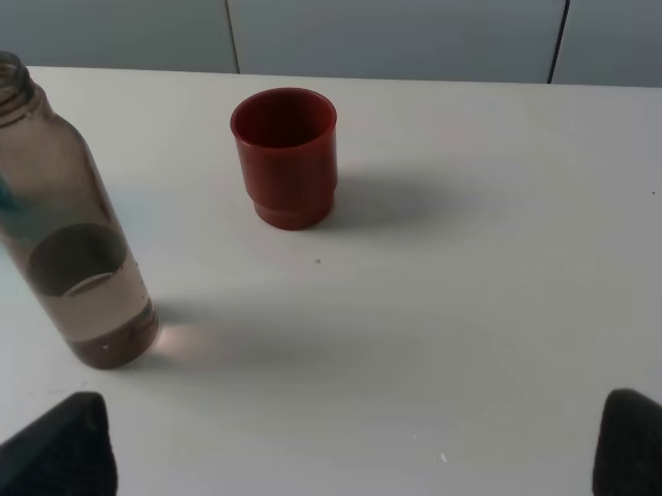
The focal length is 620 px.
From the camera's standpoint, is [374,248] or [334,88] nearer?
[374,248]

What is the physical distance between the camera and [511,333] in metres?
0.442

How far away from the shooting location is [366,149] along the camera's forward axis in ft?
1.932

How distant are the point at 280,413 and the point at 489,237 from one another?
0.730 feet

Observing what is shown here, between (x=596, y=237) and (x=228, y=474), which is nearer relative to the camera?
(x=228, y=474)

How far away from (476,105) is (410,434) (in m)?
0.364

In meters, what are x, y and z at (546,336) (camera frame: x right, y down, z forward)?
(0.152, 0.059, 0.439)

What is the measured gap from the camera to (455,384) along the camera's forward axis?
0.416 m

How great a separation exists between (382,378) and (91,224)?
209 millimetres

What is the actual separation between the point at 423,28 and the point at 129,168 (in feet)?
1.261

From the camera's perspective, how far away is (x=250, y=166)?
47.4 centimetres

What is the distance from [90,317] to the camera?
0.392m

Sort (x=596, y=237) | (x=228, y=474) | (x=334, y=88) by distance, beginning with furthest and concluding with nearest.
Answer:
(x=334, y=88) → (x=596, y=237) → (x=228, y=474)

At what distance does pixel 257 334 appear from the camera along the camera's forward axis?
45.0 cm

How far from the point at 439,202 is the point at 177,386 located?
0.865 ft

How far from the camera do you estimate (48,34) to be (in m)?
0.830

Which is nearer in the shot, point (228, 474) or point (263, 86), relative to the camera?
point (228, 474)

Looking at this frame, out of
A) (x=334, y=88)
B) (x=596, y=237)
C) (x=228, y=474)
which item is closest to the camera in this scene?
(x=228, y=474)

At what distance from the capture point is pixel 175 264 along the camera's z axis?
50.0cm

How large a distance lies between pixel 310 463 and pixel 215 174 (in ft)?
0.955

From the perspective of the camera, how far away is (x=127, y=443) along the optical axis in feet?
1.303

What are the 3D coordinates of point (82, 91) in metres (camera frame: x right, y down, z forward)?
(-0.262, -0.171, 0.670)

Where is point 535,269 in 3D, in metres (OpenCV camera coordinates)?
(0.158, 0.013, 0.480)
